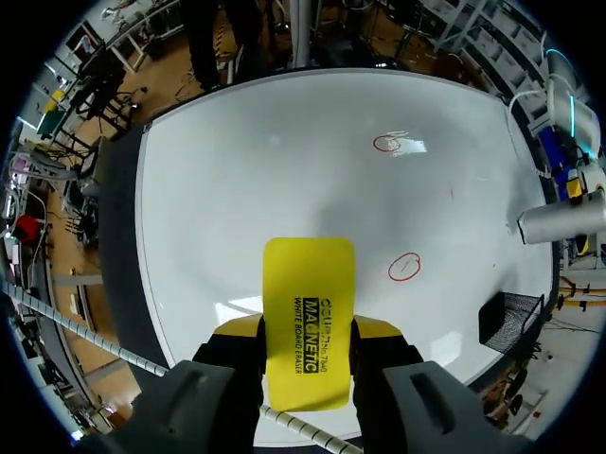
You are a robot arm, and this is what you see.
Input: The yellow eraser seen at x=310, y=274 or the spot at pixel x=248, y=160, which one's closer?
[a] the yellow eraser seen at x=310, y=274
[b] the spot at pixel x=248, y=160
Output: a
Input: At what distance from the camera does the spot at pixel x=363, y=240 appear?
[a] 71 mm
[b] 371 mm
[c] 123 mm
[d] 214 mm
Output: d
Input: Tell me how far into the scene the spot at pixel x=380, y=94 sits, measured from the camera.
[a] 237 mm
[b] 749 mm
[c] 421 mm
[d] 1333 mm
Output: a
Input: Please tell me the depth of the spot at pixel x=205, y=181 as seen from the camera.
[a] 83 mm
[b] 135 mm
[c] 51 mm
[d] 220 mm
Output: d
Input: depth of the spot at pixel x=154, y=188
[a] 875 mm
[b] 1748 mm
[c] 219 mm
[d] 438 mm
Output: c
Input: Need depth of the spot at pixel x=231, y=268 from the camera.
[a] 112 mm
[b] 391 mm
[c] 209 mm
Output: c
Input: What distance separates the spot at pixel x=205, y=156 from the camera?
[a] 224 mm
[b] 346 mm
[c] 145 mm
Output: a
